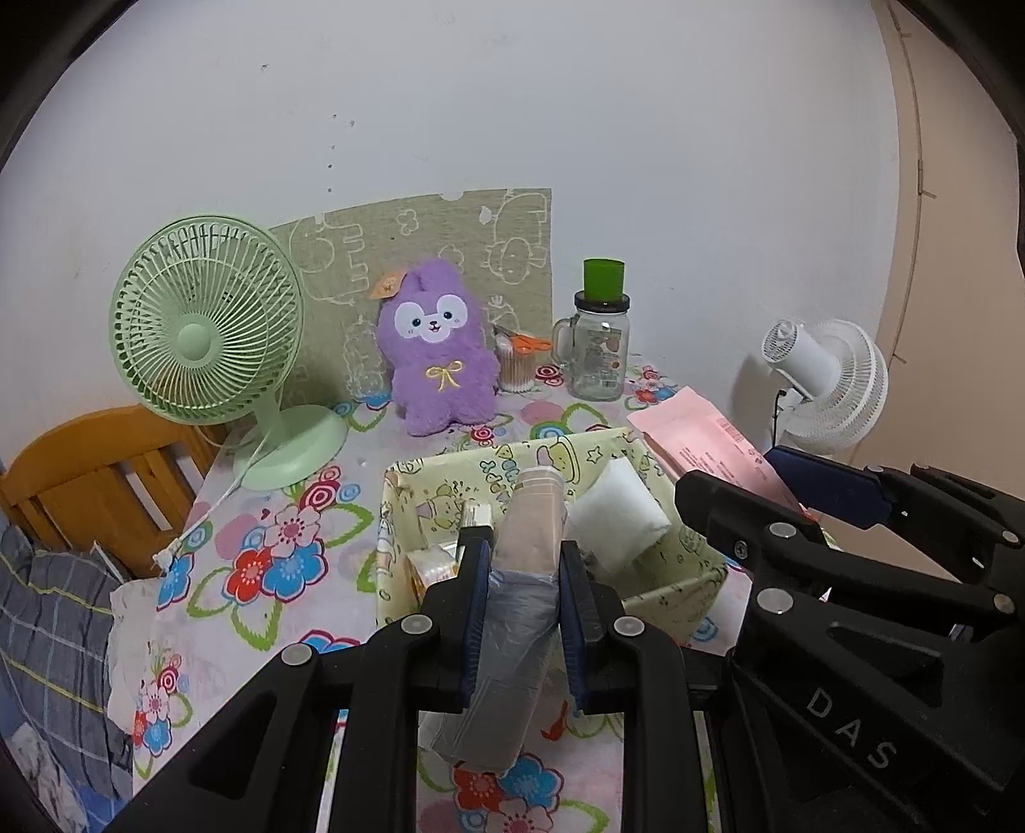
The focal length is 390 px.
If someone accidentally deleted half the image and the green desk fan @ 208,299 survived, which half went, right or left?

Right.

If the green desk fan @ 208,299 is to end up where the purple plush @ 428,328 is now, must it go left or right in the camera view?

Right.

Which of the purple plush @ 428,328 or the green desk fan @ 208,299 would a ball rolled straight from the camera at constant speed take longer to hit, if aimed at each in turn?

The purple plush.

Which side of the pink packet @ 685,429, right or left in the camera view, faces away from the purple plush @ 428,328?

Right.

